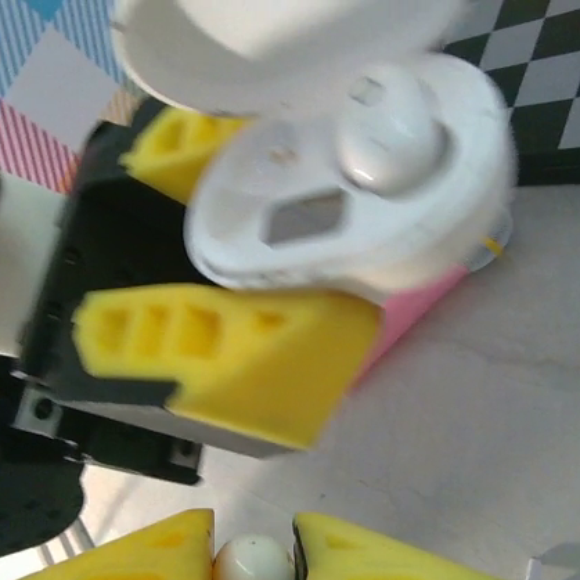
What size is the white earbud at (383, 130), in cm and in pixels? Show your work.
Physical span ≈ 1.4 cm
Edge pixels: (338, 150), (431, 110)
Span in pixels = sqrt((431 - 338)^2 + (150 - 110)^2) = 101 px
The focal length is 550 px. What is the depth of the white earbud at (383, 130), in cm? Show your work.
Distance = focal length * physical span / span in pixels = 550 * 1.4 / 101 = 7.6 cm
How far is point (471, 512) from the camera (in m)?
0.341
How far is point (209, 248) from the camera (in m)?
0.100
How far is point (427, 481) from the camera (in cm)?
36.7
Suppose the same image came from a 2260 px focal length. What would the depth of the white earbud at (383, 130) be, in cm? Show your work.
Distance = focal length * physical span / span in pixels = 2260 * 1.4 / 101 = 31.3 cm
